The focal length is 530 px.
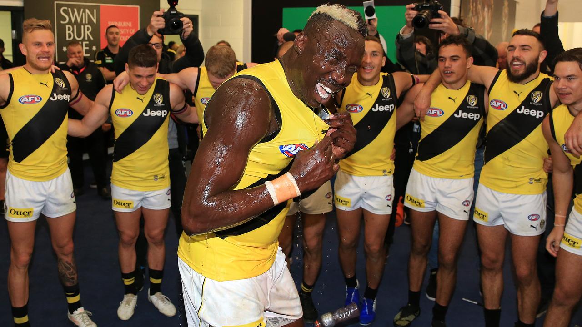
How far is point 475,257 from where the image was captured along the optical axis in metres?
5.23

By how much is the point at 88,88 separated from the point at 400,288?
4.64 metres

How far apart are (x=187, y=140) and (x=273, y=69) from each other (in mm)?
3745

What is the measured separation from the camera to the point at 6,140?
5.96 m

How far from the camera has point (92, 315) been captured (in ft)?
12.9

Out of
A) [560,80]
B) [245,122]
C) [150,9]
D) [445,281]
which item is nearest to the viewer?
[245,122]

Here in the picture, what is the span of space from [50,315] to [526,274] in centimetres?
335

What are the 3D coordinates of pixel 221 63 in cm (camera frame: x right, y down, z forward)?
(-52, -75, 402)

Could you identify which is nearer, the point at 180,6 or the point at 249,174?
the point at 249,174

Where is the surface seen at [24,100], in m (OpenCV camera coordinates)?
(-1.76, -0.42, 3.52)

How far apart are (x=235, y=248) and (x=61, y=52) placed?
8118 millimetres

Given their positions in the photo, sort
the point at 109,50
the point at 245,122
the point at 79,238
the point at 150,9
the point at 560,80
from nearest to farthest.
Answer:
the point at 245,122
the point at 560,80
the point at 79,238
the point at 109,50
the point at 150,9

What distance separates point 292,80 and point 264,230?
603mm

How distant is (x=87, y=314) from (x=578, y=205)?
3.34 meters

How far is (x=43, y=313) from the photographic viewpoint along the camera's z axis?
12.9 ft

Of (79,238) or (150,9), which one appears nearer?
(79,238)

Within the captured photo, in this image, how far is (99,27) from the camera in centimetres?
928

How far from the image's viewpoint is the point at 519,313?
3.59 metres

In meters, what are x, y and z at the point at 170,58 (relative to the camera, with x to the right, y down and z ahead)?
(-1.56, -1.35, 6.88)

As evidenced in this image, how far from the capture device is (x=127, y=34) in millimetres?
9617

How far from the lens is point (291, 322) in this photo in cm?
239

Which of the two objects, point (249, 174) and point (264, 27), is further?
point (264, 27)

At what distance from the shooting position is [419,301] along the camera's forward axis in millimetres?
4203
